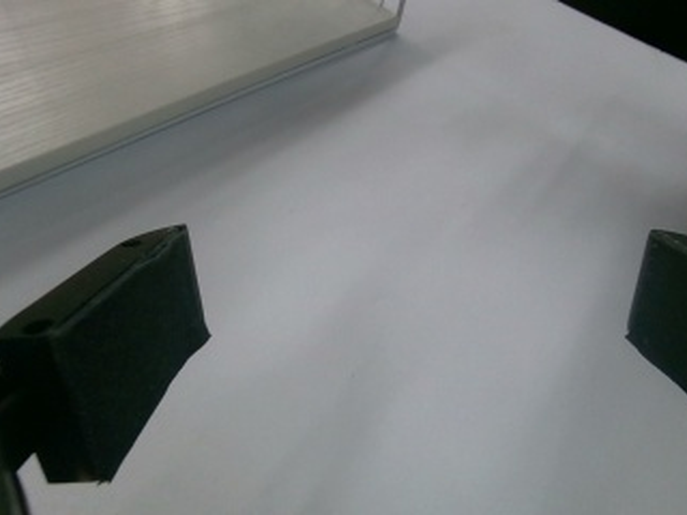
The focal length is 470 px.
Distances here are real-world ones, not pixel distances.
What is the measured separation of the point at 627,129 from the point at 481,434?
28.7cm

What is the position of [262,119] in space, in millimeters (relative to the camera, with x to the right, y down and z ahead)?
(-47, -82, 282)

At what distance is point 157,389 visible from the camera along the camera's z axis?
8.2 cm

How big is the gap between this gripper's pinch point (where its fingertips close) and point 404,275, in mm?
116

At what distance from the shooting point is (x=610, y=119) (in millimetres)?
348

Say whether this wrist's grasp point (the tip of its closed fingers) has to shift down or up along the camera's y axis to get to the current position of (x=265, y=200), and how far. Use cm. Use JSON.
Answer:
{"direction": "up", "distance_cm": 3.1}

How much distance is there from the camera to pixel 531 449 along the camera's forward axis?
18.0cm

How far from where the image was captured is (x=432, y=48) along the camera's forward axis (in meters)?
0.37

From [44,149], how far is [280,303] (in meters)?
0.13

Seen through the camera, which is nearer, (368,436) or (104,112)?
(368,436)

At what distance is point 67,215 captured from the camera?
0.22m

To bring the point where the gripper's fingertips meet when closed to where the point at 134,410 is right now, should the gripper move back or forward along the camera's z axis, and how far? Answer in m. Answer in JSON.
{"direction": "back", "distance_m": 0.035}

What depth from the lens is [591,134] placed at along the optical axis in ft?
1.09

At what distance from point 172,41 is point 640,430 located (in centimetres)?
32.5

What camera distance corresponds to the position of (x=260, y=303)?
20.5 centimetres

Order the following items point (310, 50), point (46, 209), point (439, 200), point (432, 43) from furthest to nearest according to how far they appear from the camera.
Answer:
point (432, 43), point (310, 50), point (439, 200), point (46, 209)

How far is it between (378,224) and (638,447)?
0.511ft

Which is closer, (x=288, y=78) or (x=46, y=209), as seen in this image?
(x=46, y=209)

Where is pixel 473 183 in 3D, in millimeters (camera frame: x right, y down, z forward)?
(79, -45, 276)

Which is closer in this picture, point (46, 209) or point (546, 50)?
point (46, 209)

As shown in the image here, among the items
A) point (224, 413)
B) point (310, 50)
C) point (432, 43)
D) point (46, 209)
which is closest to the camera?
point (224, 413)

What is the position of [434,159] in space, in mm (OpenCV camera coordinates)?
(57, -60, 284)

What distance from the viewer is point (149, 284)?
80mm

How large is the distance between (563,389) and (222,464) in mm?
144

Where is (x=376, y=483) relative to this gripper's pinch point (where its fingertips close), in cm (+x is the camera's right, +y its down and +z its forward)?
(-0.8, 7.9, 5.5)

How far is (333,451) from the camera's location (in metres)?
0.17

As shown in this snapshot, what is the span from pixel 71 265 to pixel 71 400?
16.1cm
